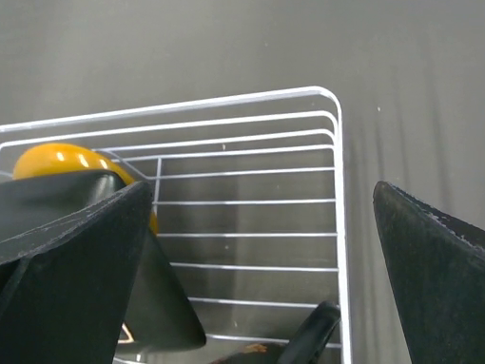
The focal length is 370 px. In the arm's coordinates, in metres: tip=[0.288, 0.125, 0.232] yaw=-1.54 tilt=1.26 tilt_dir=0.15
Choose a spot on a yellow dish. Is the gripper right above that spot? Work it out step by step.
Yellow dish: at (46, 159)
Going straight down, the gripper lands at: (341, 241)
Offset right in the image ≈ -0.242 m
Offset up in the image ≈ 0.067 m
Image right, in the arm's axes = (cos(yaw), sin(yaw)) = (cos(-1.54), sin(-1.54)) = (0.031, -1.000)
Image up, in the arm's axes = (-sin(yaw), cos(yaw)) = (1.000, 0.031)
Move = offset right × image right + offset up × image up = -0.242 × (0.031, -1.000) + 0.067 × (1.000, 0.031) = (0.059, 0.244) m
Target = tip + move = (0.288, 0.125) + (0.059, 0.244) = (0.347, 0.369) m
Length of the move = √(0.059² + 0.244²) = 0.251 m
Lined up (within 0.02 m)? 0.251 ≥ 0.02, so no
